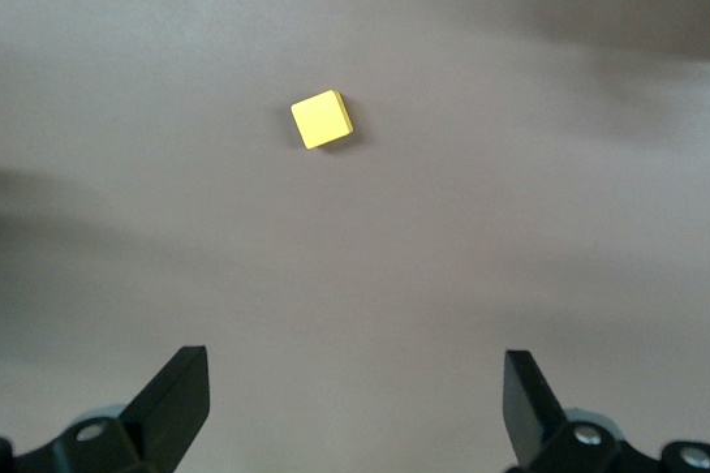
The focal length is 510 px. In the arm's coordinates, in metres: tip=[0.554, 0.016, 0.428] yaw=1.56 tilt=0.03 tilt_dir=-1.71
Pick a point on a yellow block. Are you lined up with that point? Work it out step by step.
Yellow block: pixel (322, 119)
Where the gripper would land: (391, 189)
Error right in the picture ≈ -0.070 m
Error up in the picture ≈ 0.081 m
Picture right, in the arm's axes = (cos(yaw), sin(yaw)) = (cos(1.56), sin(1.56)) = (0.011, 1.000)
Picture up, in the arm's axes = (-sin(yaw), cos(yaw)) = (-1.000, 0.011)
Move = error right × picture right + error up × picture up = -0.070 × (0.011, 1.000) + 0.081 × (-1.000, 0.011) = (-0.082, -0.069) m
Goal = tip + move = (0.554, 0.016) + (-0.082, -0.069) = (0.472, -0.053) m
Length of the move = √((-0.082)² + (-0.069)²) = 0.107 m
Lined up (within 0.02 m)? 0.107 ≥ 0.02, so no
